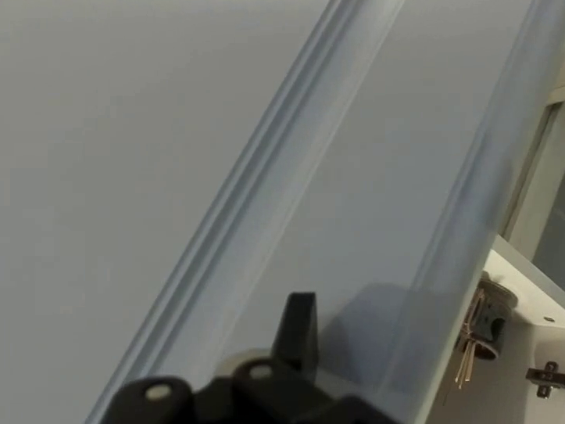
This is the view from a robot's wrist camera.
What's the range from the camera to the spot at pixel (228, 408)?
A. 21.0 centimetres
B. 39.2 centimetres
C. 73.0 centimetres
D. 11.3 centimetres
D

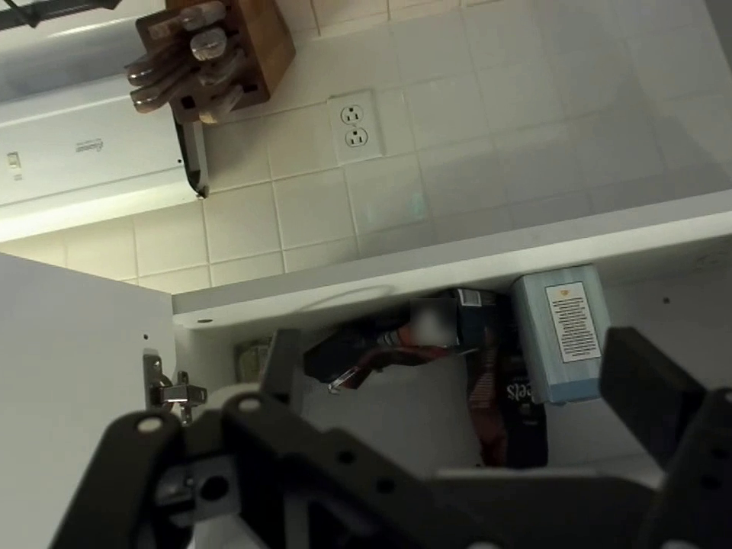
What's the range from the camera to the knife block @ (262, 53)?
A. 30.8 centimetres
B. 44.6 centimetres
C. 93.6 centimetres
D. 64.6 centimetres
D

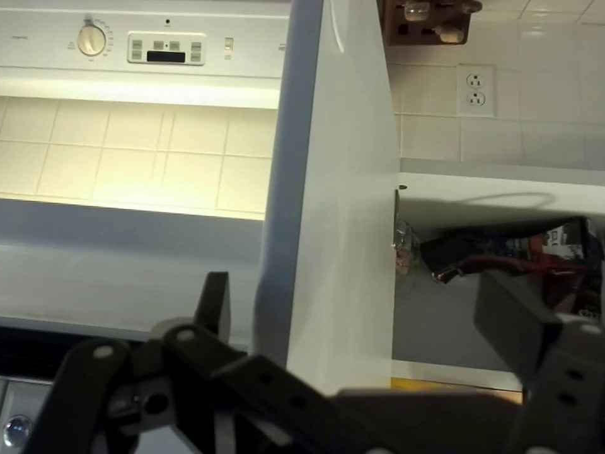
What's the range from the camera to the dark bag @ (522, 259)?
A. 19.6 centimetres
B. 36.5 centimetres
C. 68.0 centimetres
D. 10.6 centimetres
C

